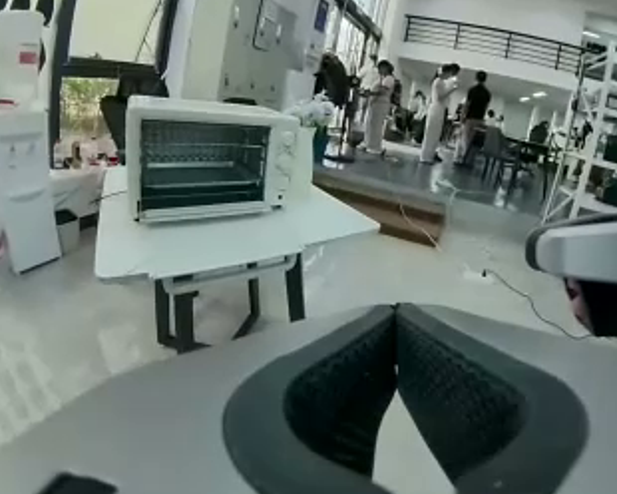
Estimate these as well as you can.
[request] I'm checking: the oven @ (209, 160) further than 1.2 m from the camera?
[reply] No.
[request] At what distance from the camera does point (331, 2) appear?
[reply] About 3.48 m.
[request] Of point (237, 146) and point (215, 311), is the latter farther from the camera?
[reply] Yes.
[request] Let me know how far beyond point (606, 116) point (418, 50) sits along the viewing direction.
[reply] About 2.90 m.
